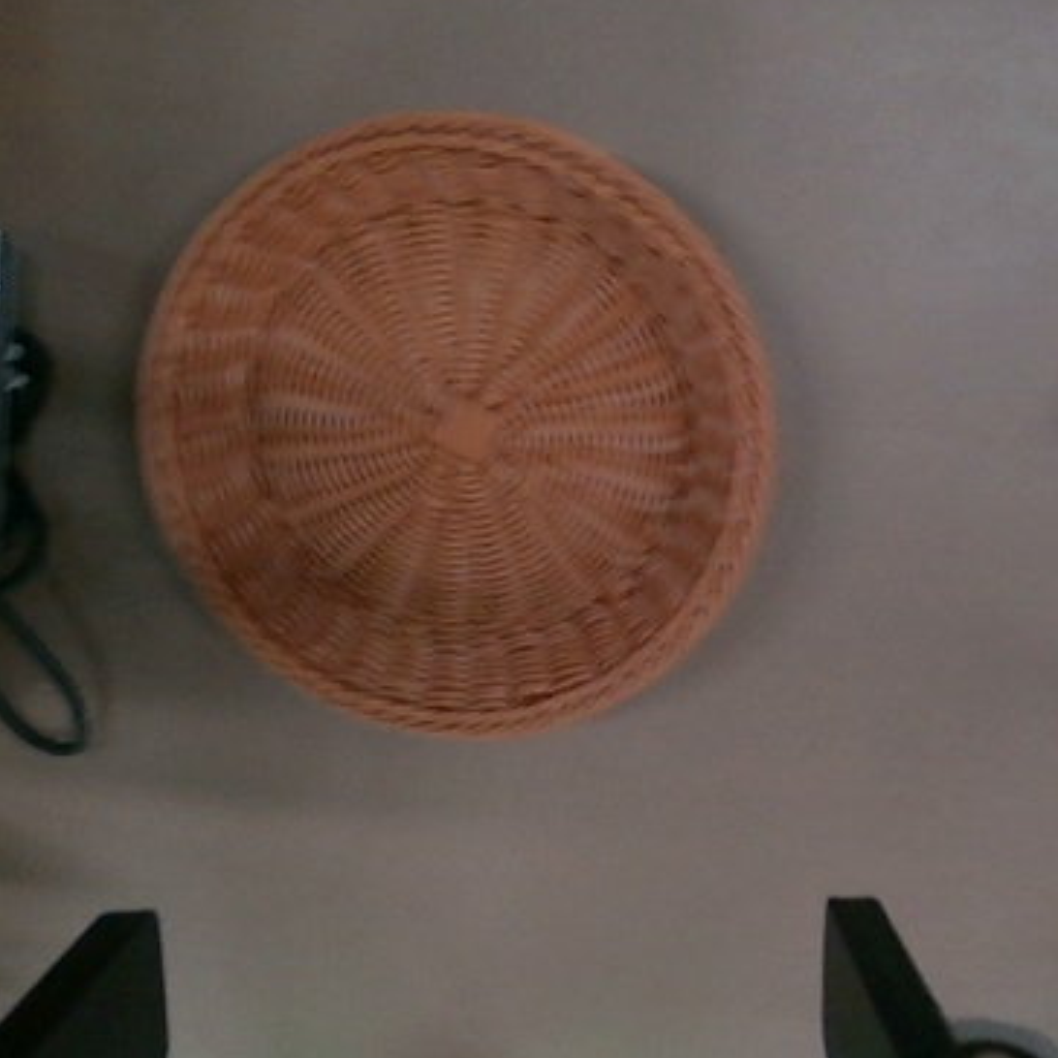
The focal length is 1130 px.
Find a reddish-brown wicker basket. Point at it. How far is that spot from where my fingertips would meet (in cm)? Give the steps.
Where the fingertips would meet: pixel (566, 899), depth: about 16.3 cm
Reddish-brown wicker basket: pixel (457, 385), depth: about 56.3 cm
Forward = object depth - fingertip depth = 56.3 - 16.3 = 40.0 cm
Right of the fingertips: about -8.4 cm
Down from the fingertips: about -12.9 cm
Straight-line distance = sqrt(forward^2 + right^2 + down^2) = sqrt(40.0^2 + (-8.4)^2 + (-12.9)^2) = 42.9 cm
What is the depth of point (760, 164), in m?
0.543
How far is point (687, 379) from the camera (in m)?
0.559
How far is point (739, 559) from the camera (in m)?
0.544
